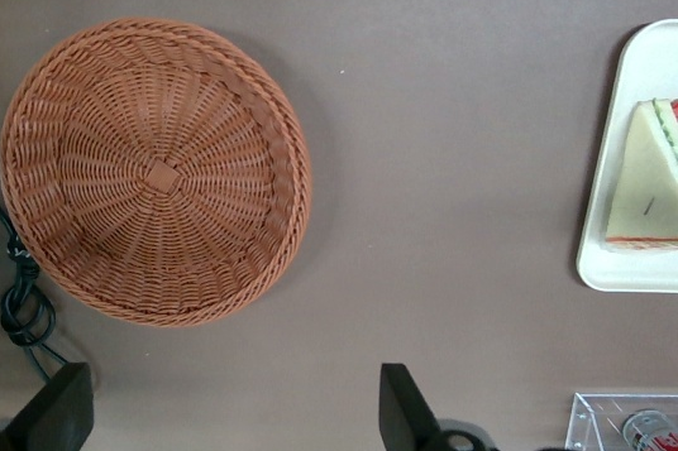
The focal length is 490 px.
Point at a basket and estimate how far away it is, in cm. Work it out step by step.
Pixel: (156, 161)
Endpoints: (1, 172), (310, 172)
Size in pixels = 310 - 1 = 309 px
Actual size ≈ 28.8 cm
Depth = focal length * actual size / size in pixels = 490 * 28.8 / 309 = 45.7 cm
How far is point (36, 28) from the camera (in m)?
0.466
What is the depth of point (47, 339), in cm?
57.7
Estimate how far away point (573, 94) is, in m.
0.460
